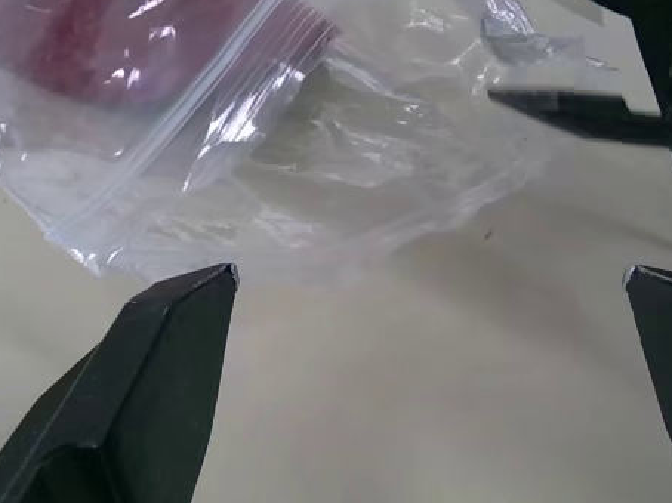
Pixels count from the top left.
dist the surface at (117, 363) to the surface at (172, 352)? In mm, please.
7 millimeters
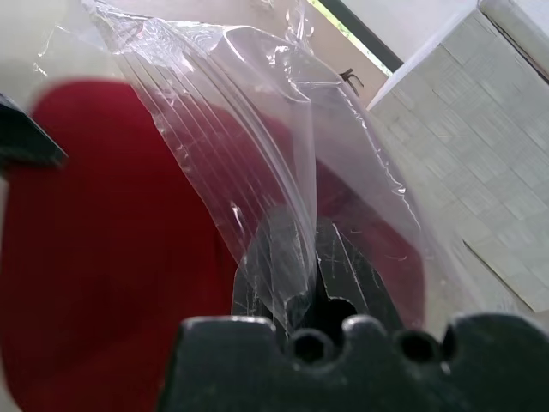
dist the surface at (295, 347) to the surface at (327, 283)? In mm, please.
14 millimeters
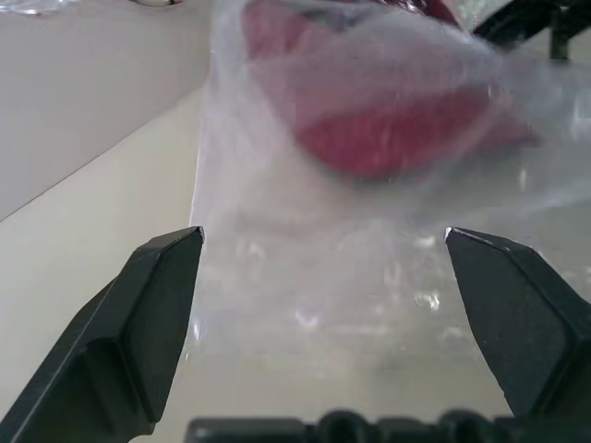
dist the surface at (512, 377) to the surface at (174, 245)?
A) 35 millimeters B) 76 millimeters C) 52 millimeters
B) 76 millimeters
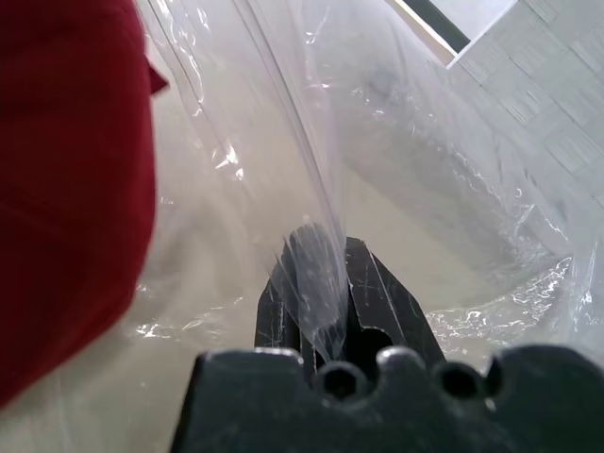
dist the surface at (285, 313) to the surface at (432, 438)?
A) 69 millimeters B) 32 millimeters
B) 32 millimeters
